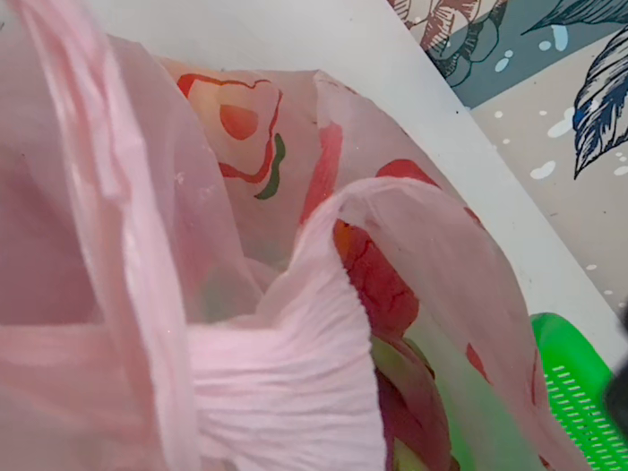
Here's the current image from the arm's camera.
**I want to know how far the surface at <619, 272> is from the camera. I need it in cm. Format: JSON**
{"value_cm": 86.5}

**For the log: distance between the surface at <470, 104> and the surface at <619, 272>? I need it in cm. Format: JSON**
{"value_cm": 30.2}

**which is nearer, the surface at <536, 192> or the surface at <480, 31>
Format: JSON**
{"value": "surface at <480, 31>"}

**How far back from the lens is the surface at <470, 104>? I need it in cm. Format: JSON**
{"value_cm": 72.3}

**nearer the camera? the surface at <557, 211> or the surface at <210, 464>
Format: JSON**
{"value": "surface at <210, 464>"}

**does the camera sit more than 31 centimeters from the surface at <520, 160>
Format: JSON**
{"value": true}

